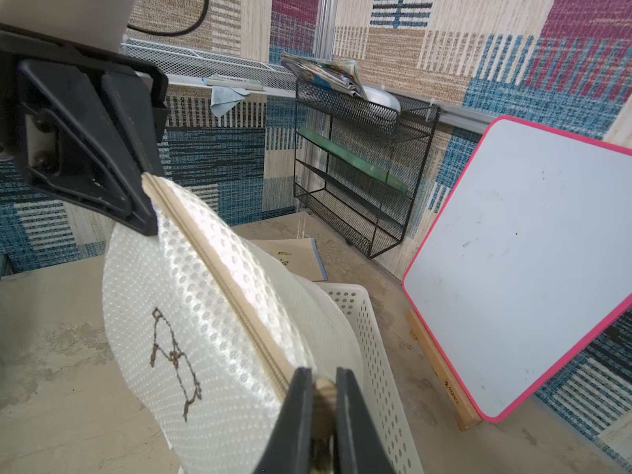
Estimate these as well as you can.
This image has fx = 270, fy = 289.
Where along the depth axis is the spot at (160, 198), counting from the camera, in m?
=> 0.13 m.
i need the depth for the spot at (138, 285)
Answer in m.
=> Somewhere near 0.16 m.
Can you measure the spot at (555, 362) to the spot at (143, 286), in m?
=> Straight line: 0.42 m.
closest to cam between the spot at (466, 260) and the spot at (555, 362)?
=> It's the spot at (555, 362).
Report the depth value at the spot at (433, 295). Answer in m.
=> Maybe 0.49 m.
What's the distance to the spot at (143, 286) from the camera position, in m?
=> Maybe 0.16 m.
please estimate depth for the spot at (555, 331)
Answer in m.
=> That's 0.31 m.
